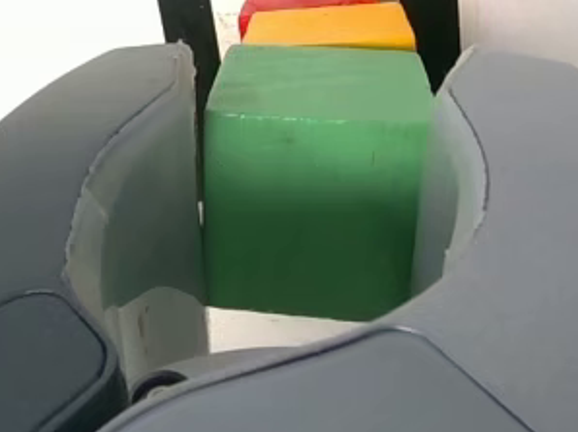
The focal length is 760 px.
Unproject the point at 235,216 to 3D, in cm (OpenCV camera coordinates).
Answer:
(-0.9, 0.0, 12.1)

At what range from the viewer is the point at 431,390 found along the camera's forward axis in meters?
0.062

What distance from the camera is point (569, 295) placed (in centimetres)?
7.0

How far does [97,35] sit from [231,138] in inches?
6.23

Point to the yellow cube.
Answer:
[330,24]

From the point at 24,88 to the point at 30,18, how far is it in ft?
0.088

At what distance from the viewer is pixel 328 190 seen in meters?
0.118

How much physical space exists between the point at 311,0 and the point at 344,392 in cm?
18.4

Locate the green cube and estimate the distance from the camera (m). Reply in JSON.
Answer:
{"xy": [319, 175], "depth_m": 0.118}

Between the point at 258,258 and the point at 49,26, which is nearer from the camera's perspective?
the point at 258,258

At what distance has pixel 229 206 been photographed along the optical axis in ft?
0.395

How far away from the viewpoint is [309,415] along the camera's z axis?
6.0 centimetres

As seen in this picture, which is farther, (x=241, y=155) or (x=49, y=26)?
(x=49, y=26)

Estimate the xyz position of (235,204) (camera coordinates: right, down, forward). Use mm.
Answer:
(-9, -2, 120)

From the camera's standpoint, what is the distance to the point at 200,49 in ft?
0.841

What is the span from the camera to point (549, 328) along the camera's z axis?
0.067 metres

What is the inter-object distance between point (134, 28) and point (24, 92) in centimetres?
5.0

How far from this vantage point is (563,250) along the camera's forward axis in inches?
2.90
